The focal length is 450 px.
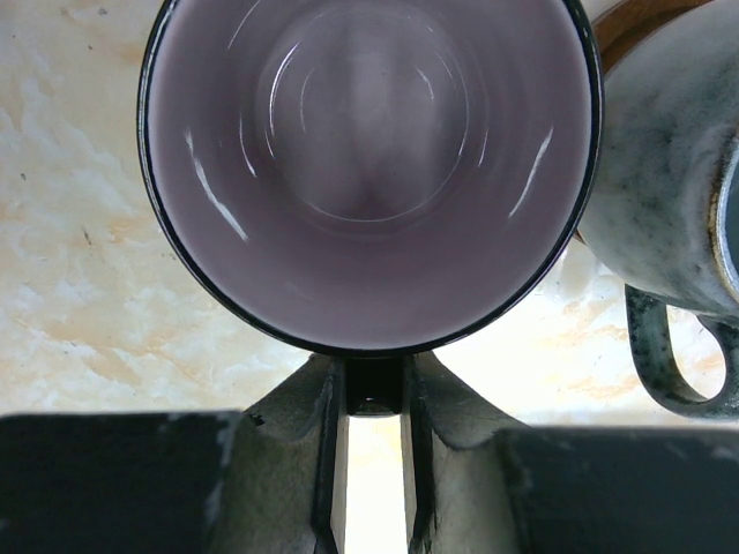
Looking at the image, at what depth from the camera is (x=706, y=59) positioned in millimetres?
108

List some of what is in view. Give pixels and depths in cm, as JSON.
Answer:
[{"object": "grey-green cup", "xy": [676, 173], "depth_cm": 10.8}]

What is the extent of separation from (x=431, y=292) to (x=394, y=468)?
0.212 feet

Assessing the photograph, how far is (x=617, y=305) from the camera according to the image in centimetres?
21.2

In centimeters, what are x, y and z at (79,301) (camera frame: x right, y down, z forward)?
(-13.8, 1.1, 20.8)

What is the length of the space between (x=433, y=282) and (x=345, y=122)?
75mm

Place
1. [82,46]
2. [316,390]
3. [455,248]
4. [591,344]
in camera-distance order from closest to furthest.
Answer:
[316,390] → [455,248] → [82,46] → [591,344]

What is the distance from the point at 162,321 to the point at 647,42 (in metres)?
0.219

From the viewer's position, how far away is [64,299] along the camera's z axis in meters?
0.208

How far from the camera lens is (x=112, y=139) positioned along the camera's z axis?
18.5 centimetres

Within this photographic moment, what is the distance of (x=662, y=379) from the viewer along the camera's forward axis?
0.541 feet

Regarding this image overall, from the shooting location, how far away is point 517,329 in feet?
0.708

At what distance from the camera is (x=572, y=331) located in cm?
21.7

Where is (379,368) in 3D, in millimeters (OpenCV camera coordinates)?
(1, 21, 104)

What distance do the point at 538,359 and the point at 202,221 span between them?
0.179m

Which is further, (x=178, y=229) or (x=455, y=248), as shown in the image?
(x=455, y=248)

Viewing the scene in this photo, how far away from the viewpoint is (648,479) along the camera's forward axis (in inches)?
1.22

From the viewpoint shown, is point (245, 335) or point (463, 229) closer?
point (463, 229)
